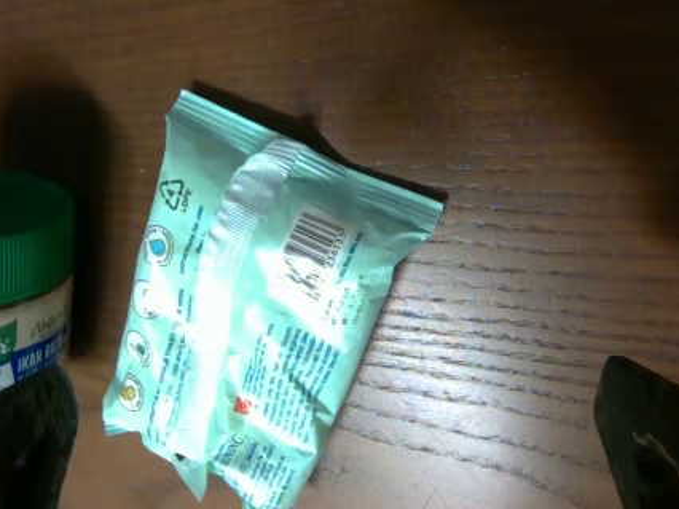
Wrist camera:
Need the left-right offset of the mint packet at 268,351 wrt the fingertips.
0.7 inches to the left.
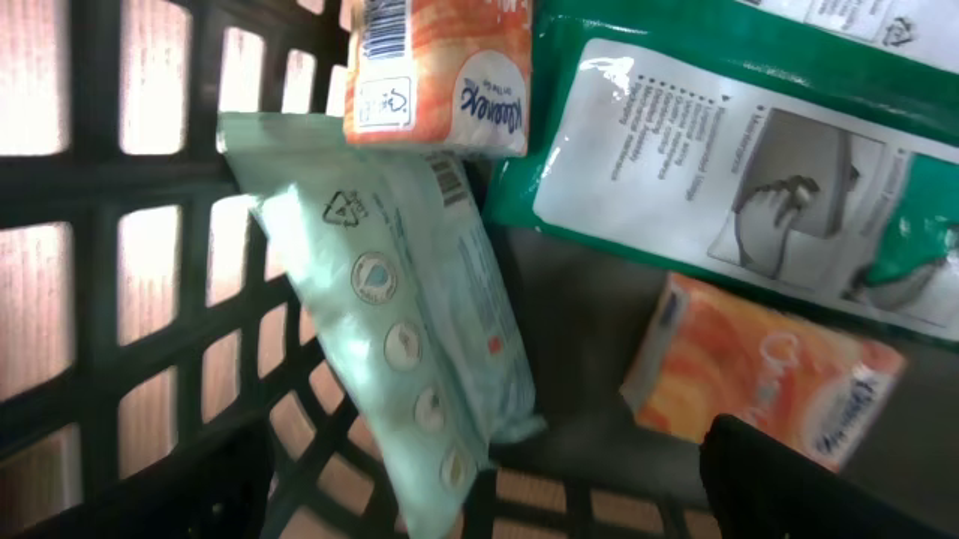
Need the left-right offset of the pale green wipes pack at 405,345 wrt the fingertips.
0.8 inches to the left.
